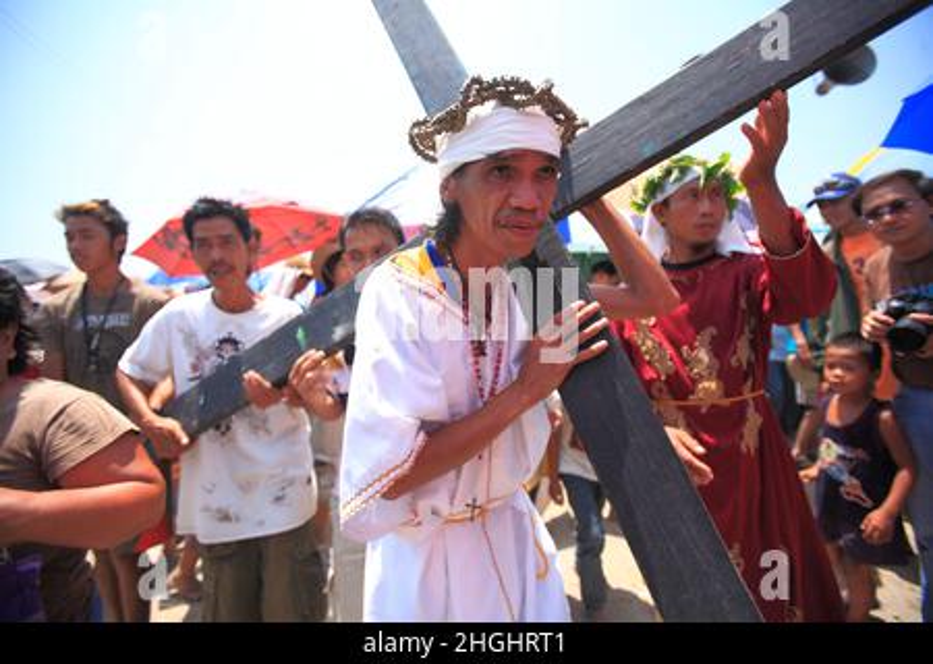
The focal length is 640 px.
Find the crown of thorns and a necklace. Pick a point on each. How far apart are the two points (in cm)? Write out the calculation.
Crown of thorns: pixel (492, 94), depth ≈ 102.6 cm
Necklace: pixel (479, 337), depth ≈ 107.5 cm
Offset across the image ≈ 39.1 cm
Depth offset = 107.5 - 102.6 = 4.9 cm
Straight-line distance = √(offset across the image² + depth offset²) = √(39.1² + 4.9²) = 39.4 cm
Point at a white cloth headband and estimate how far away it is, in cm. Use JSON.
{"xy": [496, 135], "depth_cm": 100.3}
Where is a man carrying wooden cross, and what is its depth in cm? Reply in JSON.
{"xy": [469, 372], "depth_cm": 105.9}
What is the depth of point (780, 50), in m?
1.011
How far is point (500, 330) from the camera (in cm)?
109.9
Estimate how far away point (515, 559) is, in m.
1.114
